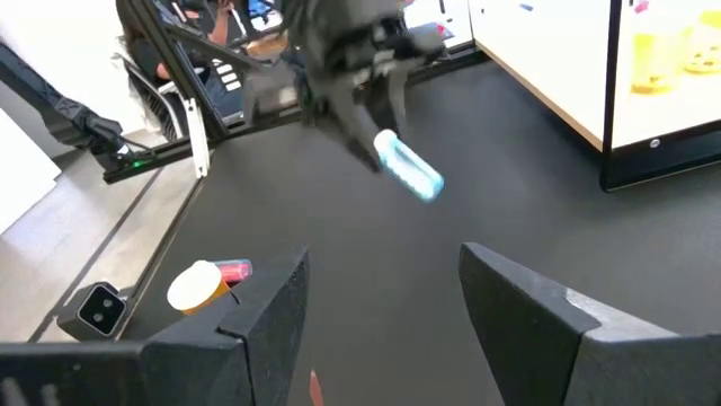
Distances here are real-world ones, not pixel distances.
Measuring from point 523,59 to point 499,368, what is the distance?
511 millimetres

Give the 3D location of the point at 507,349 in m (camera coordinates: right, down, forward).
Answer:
(0.033, 0.033, 0.080)

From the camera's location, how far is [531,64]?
0.48 m

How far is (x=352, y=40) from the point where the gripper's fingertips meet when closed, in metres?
0.21

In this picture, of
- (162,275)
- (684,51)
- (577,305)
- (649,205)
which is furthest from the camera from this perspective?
(162,275)

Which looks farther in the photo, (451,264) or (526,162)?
(526,162)

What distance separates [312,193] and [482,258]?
1.360 ft

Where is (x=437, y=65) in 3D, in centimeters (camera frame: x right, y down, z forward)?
(14.5, -24.6, 67.1)

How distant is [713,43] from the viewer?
0.34m

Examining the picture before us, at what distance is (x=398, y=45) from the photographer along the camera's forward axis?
0.29 m

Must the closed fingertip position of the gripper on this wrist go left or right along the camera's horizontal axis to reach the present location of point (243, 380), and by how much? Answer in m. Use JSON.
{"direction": "left", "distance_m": 0.029}

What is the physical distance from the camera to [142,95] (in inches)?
86.79

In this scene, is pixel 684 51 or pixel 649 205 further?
pixel 684 51

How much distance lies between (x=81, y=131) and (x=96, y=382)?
0.89 metres

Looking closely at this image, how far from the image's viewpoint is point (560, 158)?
1.276 ft

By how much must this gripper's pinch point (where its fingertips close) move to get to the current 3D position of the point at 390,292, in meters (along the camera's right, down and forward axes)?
(0.017, 0.064, 0.216)

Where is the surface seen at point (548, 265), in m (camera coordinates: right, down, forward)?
(0.153, 0.054, 0.294)

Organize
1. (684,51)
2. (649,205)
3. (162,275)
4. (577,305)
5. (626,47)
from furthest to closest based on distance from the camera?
1. (162,275)
2. (684,51)
3. (649,205)
4. (626,47)
5. (577,305)

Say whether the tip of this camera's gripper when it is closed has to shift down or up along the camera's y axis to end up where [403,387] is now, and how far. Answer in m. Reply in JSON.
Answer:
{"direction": "down", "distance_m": 0.114}

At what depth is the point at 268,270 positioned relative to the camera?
8.6cm

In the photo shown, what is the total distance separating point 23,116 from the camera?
4.29 meters

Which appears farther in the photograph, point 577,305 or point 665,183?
point 665,183

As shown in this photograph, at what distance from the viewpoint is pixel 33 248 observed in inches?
116.12

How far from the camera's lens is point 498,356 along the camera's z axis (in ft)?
0.28

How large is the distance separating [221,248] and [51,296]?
250.9 cm

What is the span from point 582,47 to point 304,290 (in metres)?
0.43

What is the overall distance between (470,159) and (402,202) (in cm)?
10.1
